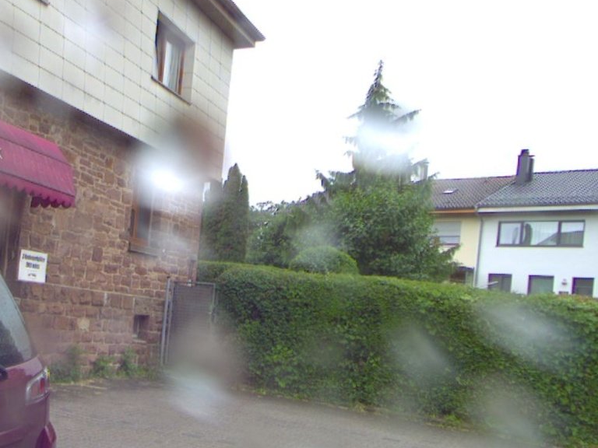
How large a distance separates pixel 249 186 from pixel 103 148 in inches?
1138

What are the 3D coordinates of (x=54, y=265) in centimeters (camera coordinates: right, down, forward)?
(-349, 54, 1065)

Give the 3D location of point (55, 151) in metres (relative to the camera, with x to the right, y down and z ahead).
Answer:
(-3.14, -0.94, 9.76)

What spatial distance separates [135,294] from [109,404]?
397 cm

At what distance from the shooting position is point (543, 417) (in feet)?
38.9

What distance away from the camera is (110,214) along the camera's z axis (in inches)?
479

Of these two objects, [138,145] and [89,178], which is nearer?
[89,178]

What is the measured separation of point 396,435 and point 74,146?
5.95 metres

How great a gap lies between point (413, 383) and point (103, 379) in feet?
15.8

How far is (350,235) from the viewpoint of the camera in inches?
767

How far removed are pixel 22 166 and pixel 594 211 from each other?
36.6 metres

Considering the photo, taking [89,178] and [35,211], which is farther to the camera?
[89,178]

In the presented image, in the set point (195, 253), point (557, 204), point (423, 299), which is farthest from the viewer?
point (557, 204)

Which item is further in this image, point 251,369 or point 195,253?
point 195,253

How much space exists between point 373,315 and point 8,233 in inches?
233

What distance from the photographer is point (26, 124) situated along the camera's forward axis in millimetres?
9967

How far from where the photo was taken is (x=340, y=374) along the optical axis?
12.7 m

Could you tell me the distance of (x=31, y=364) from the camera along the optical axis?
353cm

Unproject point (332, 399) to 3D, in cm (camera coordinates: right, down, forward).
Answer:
(52, 274, 1266)

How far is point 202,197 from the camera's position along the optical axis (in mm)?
15642

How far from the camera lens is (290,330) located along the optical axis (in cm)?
1302

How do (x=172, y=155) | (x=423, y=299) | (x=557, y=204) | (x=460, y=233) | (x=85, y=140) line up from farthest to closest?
(x=460, y=233), (x=557, y=204), (x=172, y=155), (x=423, y=299), (x=85, y=140)

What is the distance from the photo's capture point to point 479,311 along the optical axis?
12.3 m
